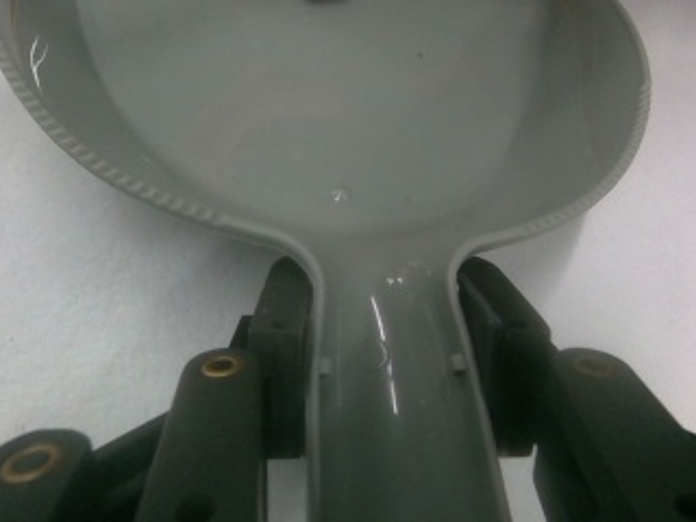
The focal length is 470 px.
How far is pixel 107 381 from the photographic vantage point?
109 millimetres

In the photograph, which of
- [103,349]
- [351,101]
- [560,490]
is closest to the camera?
[560,490]

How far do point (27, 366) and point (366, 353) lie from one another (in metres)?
0.084

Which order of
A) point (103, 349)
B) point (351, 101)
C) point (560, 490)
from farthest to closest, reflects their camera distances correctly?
point (351, 101), point (103, 349), point (560, 490)

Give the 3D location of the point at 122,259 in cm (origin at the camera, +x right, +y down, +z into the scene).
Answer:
(-5.9, 0.0, 12.1)

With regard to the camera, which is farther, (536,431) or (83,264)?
(83,264)

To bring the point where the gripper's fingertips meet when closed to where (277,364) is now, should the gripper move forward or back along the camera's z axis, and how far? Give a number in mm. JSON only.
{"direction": "back", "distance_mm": 44}

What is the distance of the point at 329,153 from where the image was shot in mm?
133

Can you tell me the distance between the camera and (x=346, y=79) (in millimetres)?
153

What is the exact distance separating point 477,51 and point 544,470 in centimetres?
14.4

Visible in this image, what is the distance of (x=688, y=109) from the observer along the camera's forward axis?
0.184m

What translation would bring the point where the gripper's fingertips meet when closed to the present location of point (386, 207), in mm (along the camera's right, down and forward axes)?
(3, -21, 11)

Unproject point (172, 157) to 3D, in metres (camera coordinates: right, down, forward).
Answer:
(-0.045, -0.026, 0.119)

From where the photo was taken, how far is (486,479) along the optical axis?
6.2cm

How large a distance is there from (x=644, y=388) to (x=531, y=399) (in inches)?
0.58

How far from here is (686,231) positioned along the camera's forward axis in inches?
6.27

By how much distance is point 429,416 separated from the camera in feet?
0.224

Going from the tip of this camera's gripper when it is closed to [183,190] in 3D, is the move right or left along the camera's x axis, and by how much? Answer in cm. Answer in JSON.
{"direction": "left", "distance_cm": 4.5}

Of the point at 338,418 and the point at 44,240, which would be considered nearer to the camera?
the point at 338,418

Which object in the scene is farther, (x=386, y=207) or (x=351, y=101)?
(x=351, y=101)

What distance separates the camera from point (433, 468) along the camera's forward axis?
0.209 ft

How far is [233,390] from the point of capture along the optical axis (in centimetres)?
6.2

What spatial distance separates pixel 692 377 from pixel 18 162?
0.654 feet

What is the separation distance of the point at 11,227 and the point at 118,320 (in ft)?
0.126

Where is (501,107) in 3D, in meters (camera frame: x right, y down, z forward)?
(0.051, -0.051, 0.157)

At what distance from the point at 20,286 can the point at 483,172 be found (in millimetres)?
127

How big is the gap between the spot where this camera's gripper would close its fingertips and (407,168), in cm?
4.1
